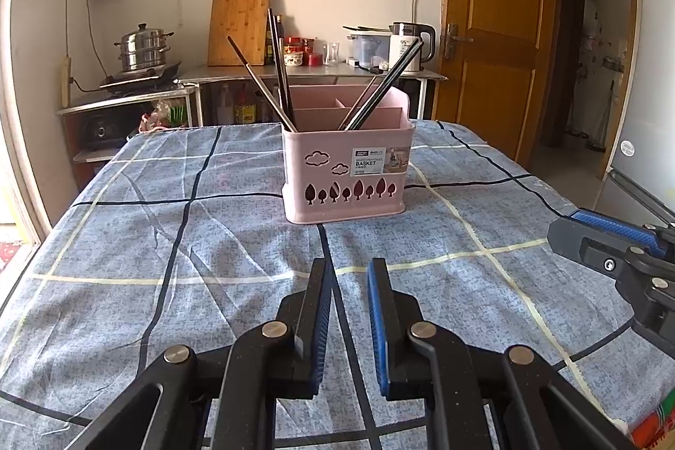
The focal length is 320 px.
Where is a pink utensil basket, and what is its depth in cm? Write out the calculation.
Pixel: (348, 180)
Edge pixels: (284, 154), (409, 154)
Size in pixels = 409 - 284 = 125 px
True size: about 14.1 cm
Distance = focal length * true size / size in pixels = 320 * 14.1 / 125 = 36.1 cm
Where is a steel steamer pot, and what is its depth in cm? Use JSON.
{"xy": [143, 55], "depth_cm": 114.8}
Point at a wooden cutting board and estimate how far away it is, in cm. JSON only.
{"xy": [239, 26], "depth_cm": 144.2}
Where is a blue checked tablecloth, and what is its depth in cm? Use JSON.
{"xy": [174, 237], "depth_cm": 31.7}
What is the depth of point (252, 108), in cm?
158.1
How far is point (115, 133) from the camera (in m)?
1.234
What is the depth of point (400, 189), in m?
0.390
